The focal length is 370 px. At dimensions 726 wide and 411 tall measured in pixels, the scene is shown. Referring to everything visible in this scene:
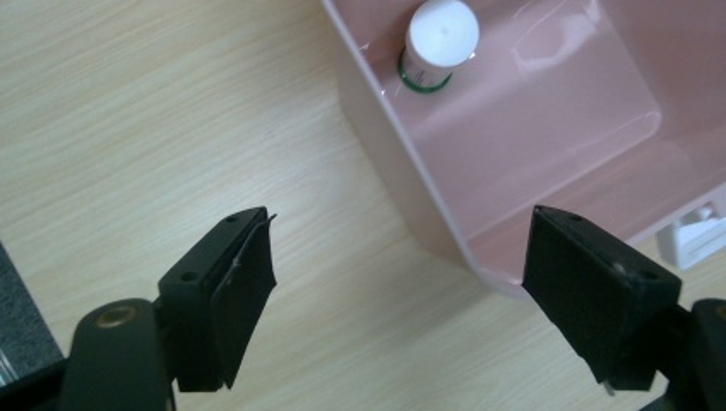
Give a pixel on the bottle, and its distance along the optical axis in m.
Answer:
(440, 40), 0.211 m

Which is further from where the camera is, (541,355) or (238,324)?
(541,355)

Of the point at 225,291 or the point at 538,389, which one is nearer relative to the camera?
the point at 225,291

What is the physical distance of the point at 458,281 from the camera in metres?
0.265

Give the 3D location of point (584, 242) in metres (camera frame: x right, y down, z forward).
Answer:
(0.047, 0.008, 0.079)

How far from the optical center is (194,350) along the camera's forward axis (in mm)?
68

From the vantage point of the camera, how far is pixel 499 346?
0.869ft

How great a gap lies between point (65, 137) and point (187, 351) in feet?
0.853

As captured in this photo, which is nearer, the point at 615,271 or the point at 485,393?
the point at 615,271

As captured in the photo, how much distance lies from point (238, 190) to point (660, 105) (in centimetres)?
31.2

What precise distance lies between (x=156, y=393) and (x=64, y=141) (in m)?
0.277

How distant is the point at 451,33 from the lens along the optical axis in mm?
211

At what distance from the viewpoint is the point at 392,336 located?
0.858 ft

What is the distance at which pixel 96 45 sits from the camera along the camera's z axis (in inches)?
9.99

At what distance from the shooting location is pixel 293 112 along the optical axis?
260 millimetres

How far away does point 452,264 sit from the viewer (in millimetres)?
265

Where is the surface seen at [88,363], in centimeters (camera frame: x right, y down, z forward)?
(-4.0, 2.3, 5.4)

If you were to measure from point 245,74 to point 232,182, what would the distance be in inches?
3.00
